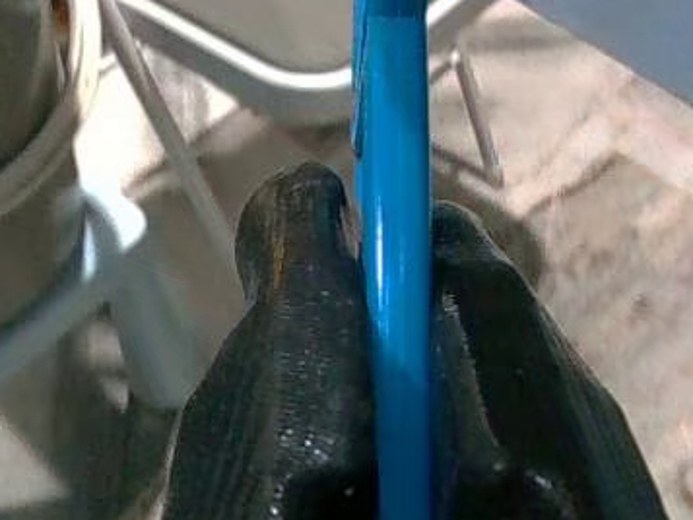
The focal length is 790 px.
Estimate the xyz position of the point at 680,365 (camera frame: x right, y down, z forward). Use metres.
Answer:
(0.386, 0.122, 0.943)

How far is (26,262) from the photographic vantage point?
0.565 m

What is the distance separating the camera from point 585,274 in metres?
1.006

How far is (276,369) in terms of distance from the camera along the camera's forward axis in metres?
0.060

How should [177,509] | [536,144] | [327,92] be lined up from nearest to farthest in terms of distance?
1. [177,509]
2. [327,92]
3. [536,144]

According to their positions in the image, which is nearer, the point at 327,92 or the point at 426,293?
the point at 426,293

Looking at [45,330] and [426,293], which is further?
[45,330]

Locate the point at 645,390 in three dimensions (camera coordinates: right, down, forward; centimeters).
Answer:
(33.8, 14.8, 92.2)

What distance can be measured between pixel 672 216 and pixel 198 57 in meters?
0.713

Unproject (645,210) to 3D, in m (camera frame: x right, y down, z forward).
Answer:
(0.398, -0.067, 1.074)

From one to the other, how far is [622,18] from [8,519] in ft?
2.672

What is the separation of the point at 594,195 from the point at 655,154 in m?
0.130

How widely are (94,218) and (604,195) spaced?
710 mm

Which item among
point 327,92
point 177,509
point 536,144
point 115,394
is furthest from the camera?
point 536,144

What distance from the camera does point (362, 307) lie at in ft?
0.227

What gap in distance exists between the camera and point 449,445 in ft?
0.203

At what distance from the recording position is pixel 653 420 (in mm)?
902

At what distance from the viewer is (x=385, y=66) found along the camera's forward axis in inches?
2.95

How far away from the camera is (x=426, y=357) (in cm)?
6.7

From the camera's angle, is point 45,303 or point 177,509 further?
point 45,303

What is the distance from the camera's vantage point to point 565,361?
6.7 cm

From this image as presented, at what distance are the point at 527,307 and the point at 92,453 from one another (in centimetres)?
84.8

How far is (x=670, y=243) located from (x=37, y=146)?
834 mm
